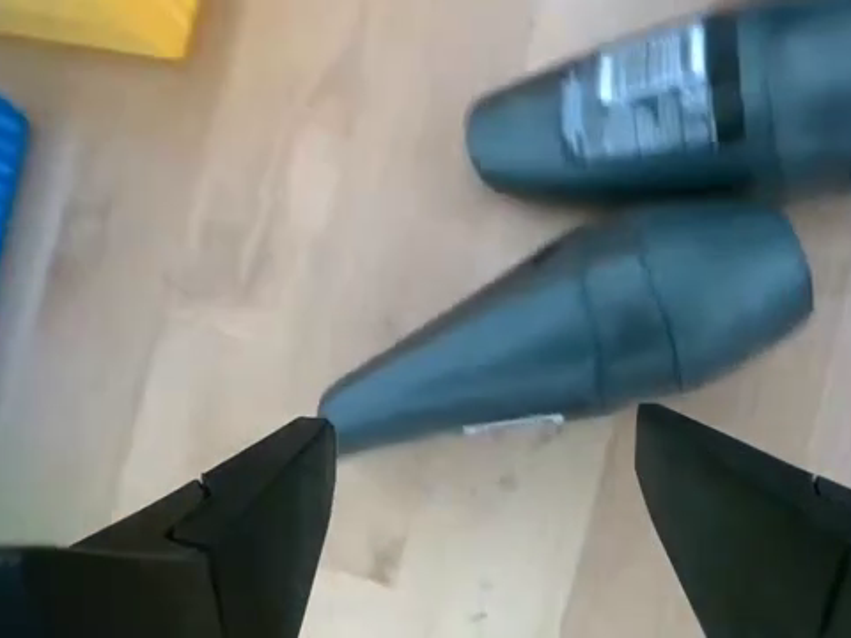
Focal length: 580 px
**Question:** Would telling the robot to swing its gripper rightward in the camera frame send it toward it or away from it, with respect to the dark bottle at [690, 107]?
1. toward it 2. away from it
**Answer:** 1

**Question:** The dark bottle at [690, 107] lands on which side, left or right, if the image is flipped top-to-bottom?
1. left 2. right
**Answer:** 2

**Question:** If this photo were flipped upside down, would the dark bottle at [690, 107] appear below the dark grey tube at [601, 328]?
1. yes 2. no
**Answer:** 1

